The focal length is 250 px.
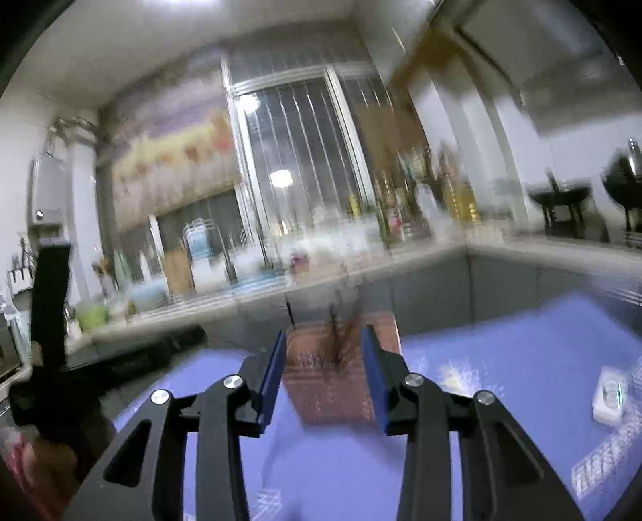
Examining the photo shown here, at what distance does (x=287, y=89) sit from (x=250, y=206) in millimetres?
966

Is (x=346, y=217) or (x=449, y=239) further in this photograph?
(x=346, y=217)

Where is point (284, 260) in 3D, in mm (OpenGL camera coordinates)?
(-202, 75, -1291)

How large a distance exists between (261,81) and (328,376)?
1.81 metres

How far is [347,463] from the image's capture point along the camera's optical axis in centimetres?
23.4

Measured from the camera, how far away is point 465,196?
101.3cm

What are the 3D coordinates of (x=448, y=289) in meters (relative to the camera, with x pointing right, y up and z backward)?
(0.501, -0.058, -0.896)

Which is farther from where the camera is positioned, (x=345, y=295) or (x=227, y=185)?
(x=227, y=185)

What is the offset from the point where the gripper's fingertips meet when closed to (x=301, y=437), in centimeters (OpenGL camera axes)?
(-3.1, -19.3, -16.3)

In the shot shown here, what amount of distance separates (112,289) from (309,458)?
185.2 centimetres

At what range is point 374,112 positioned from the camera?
135.1cm

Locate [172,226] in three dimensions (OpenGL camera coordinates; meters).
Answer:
(-0.980, 0.316, -1.379)

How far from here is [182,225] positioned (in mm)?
1385

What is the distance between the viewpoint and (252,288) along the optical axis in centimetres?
91.5

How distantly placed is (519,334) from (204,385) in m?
0.67

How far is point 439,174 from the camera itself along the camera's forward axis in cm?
116.4

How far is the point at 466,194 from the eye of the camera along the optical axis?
1.01 metres

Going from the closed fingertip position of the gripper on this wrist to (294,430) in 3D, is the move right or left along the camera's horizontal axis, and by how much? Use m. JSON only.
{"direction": "left", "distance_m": 0.043}

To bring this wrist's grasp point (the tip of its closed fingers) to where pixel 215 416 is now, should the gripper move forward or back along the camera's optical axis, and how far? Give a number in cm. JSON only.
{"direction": "back", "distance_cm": 6.4}

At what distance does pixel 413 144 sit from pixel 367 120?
1.113 ft

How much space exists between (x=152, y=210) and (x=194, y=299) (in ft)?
2.61

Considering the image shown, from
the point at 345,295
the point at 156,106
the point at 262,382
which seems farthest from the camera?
the point at 156,106

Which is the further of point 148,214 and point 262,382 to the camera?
point 148,214

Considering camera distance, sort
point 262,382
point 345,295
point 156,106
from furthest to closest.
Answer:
point 156,106
point 345,295
point 262,382

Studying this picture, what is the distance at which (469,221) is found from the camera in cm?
102.0

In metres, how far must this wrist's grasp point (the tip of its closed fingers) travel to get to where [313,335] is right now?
0.25

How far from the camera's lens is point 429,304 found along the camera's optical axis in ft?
2.95
